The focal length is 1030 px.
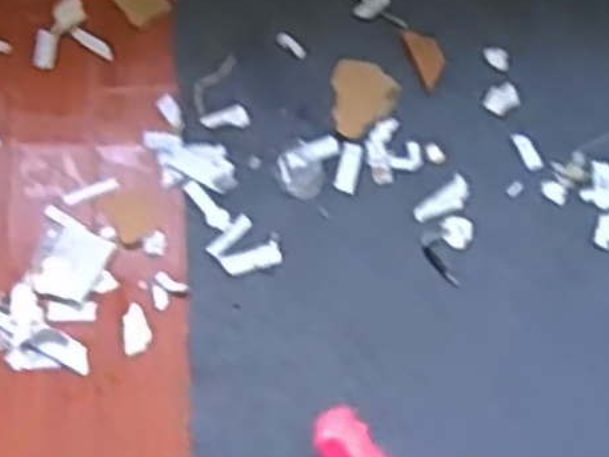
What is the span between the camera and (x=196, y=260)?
153.6cm

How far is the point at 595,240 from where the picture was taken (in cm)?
156.0

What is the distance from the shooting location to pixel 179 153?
5.268ft

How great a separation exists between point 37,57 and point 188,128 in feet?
0.920

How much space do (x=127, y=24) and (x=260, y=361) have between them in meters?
0.610

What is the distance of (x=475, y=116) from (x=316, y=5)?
1.057 ft

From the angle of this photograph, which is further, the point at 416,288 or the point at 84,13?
the point at 84,13

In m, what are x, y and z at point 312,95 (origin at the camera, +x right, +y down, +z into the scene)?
(0.013, -0.212, 1.653)

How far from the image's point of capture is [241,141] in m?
1.610

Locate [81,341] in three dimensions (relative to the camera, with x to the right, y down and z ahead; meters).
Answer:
(-0.323, 0.164, 1.486)

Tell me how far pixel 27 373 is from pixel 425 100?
2.434ft

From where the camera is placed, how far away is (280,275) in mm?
1529

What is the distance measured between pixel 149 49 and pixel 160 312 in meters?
0.451

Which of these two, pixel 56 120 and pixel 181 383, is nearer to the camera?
pixel 181 383

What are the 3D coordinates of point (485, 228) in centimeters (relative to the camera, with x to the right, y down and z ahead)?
(27.4, 0.0, 156.8)

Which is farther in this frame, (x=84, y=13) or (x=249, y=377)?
(x=84, y=13)

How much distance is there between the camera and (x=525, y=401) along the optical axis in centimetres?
144.1

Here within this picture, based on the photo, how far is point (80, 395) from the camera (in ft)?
4.807

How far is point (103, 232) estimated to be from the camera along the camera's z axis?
1.555 metres

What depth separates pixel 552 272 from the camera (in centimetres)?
153.4

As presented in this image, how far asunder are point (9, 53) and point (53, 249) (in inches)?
14.56
